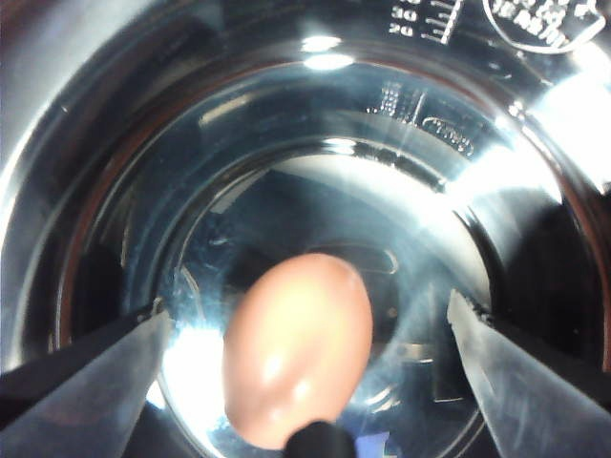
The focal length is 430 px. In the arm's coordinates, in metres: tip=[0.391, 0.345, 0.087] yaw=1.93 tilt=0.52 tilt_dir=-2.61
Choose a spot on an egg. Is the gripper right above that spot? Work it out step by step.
Egg: pixel (297, 344)
Spot straight below the gripper: (312, 310)
Gap right in the picture ~ -0.002 m
Gap up in the picture ~ -0.007 m
Picture right, in the arm's axes = (cos(yaw), sin(yaw)) = (cos(1.93), sin(1.93)) = (-0.352, 0.936)
Picture up, in the arm's axes = (-sin(yaw), cos(yaw)) = (-0.936, -0.352)
Move = gap right * picture right + gap up * picture up = -0.002 * (-0.352, 0.936) + (-0.007) * (-0.936, -0.352) = (0.007, 0.001) m
New position = tip + move = (0.391, 0.345) + (0.007, 0.001) = (0.398, 0.346) m
Length of the move = sqrt(0.007**2 + 0.001**2) = 0.007 m
Lined up (within 0.02 m)? 0.007 < 0.02, so yes
